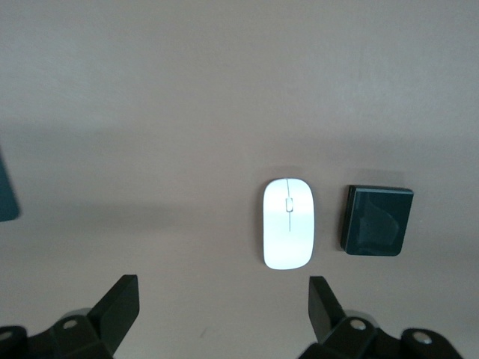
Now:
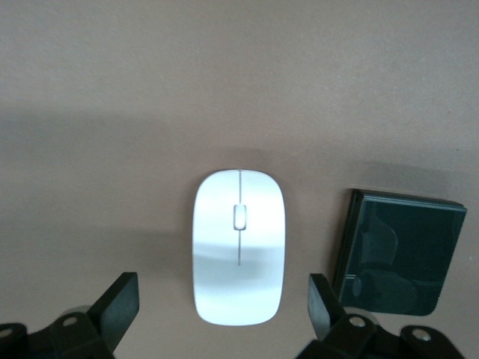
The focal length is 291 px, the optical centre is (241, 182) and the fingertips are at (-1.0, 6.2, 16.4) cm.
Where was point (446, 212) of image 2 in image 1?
[403, 195]
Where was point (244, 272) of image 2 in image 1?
[292, 235]
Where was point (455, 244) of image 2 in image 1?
[408, 214]
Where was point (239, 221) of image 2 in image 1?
[288, 207]
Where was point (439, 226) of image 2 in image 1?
[399, 203]
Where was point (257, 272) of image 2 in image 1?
[299, 234]
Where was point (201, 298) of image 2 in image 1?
[268, 251]
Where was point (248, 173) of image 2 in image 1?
[291, 179]
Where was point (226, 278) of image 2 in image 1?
[282, 238]
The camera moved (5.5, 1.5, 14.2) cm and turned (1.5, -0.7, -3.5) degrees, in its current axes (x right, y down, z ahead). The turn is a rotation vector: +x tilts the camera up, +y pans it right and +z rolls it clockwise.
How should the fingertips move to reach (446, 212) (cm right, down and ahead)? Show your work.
Same point in image 1: (403, 195)
Lens distortion: small
With the camera's turn undone = (403, 195) rotated by (-1.5, 0.7, 3.5) degrees = (407, 213)
Shift in x = 407 - 446 = -39 px
Pixels from centre = 407 - 241 = 166 px
Depth = (focal length * move right - pixels from centre * move ahead) / shift = (291 * 5.5 - 166 * 14.2) / (-39) = (1600.5 - 2357.2) / (-39) = -756.7 / (-39) = 19.4 cm
Right of the camera: about 13.8 cm
Down from the camera: about 2.0 cm
From the fingertips = (right, down, depth) - fingertips = (13.8, 2.0, 19.4) - (-1.0, 6.2, 16.4) = (14.8, -4.2, 3.0) cm
Between the fingers? no
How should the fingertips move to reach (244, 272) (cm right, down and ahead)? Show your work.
Same point in image 1: (292, 235)
Lens distortion: small
With the camera's turn undone = (292, 235) rotated by (-1.5, 0.7, 3.5) degrees = (292, 246)
Shift in x = 292 - 244 = 48 px
Pixels from centre = 292 - 241 = 51 px
Depth = (focal length * move right - pixels from centre * move ahead) / shift = (291 * 5.5 - 51 * 14.2) / 48 = (1600.5 - 724.2) / 48 = 876.3 / 48 = 18.3 cm
Right of the camera = (x - centre x) * depth / focal length = (244 - 241) * 18.3 / 291 = 0.2 cm
Down from the camera = (y - centre y) * depth / focal length = (272 - 182) * 18.3 / 291 = 5.7 cm
From the fingertips = (right, down, depth) - fingertips = (0.2, 5.7, 18.3) - (-1.0, 6.2, 16.4) = (1.2, -0.5, 1.9) cm
Between the fingers? no
